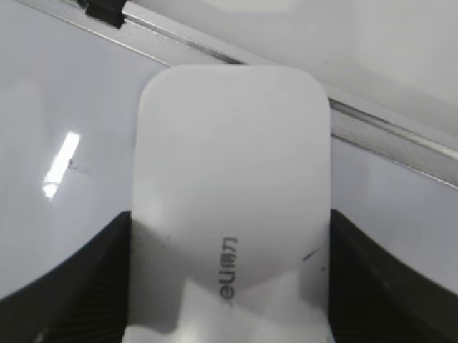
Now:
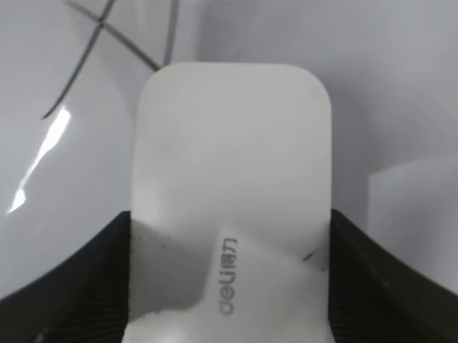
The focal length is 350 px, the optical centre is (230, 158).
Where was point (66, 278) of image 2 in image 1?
on the gripper
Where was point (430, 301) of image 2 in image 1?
on the gripper
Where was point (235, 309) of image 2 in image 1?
moved
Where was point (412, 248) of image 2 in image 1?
out of view
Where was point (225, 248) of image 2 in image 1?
moved
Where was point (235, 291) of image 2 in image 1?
moved
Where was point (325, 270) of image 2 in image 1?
moved
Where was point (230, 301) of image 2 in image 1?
moved
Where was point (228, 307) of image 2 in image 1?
moved
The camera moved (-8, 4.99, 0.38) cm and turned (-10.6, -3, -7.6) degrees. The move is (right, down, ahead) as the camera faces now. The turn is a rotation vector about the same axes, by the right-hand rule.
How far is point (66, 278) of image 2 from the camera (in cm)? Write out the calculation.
Match in image 1: it moves with the camera, so can't triangulate
Estimated depth ~ 7.8 cm
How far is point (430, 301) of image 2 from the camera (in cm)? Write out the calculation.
Match in image 1: it moves with the camera, so can't triangulate
Estimated depth ~ 6.9 cm
